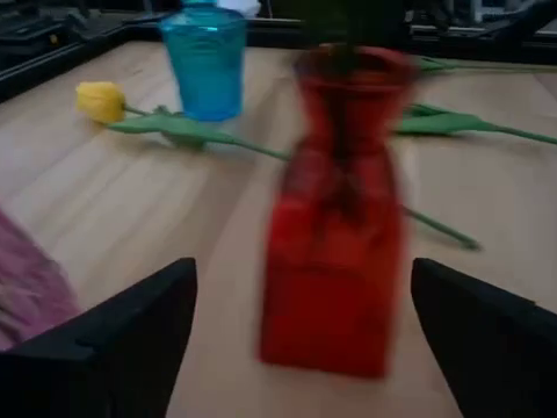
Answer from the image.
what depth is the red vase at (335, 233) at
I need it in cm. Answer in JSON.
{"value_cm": 12.4}
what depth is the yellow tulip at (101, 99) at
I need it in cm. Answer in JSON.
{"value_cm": 31.0}
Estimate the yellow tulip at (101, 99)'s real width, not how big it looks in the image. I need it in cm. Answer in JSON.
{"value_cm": 3.9}
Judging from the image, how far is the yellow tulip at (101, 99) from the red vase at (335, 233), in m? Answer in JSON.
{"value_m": 0.268}
